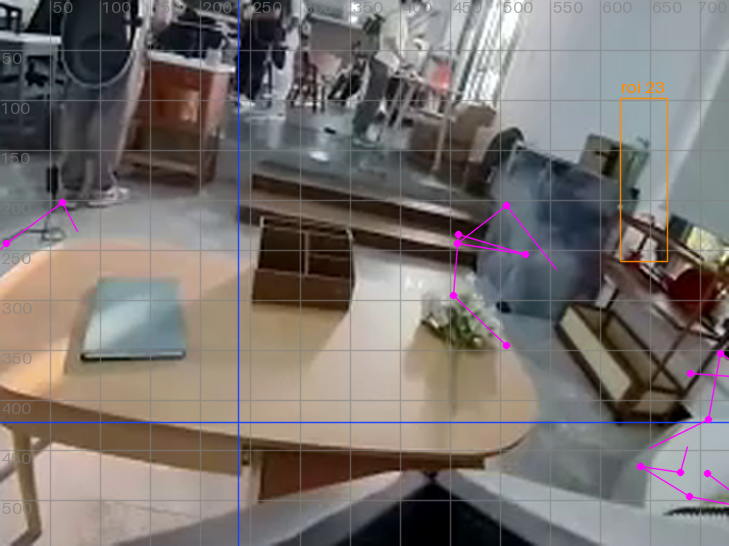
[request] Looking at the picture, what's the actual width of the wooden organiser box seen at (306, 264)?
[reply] 20 centimetres
